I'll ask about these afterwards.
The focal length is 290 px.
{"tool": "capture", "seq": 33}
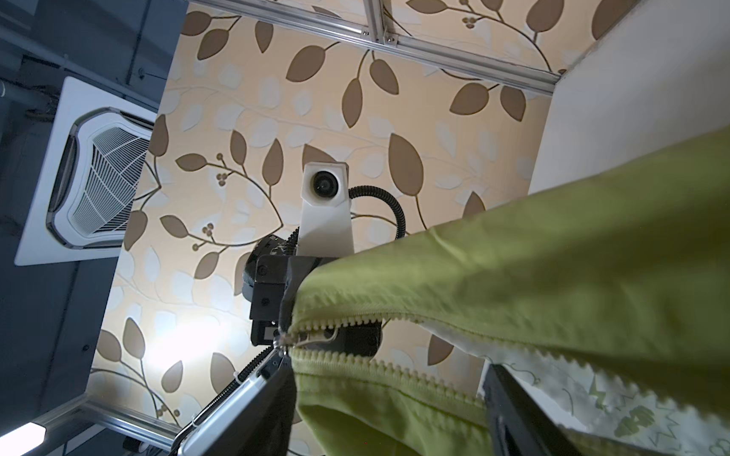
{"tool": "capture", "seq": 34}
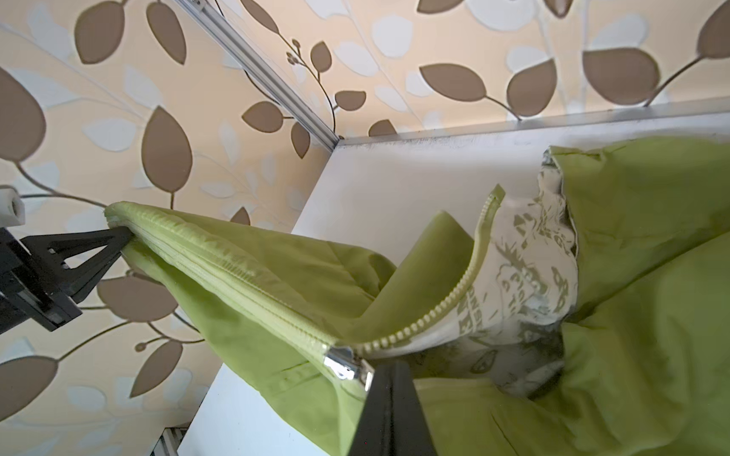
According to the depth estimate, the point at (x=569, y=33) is three hundred thirteen millimetres from the camera.
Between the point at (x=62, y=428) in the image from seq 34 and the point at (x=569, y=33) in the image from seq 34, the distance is nine hundred sixty-nine millimetres.
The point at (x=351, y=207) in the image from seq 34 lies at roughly six hundred ten millimetres from the camera.
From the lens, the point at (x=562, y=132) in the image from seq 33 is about four hundred eighty millimetres away.
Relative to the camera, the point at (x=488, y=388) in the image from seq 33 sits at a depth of eighty-two millimetres.
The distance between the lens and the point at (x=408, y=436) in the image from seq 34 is sixty-three millimetres.
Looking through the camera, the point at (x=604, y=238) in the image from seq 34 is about two hundred sixty-two millimetres away.
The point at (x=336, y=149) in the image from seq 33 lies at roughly seven hundred seventeen millimetres from the camera.
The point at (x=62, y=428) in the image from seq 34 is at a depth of five hundred sixty-two millimetres.
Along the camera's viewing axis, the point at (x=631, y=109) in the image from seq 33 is three hundred sixteen millimetres out.
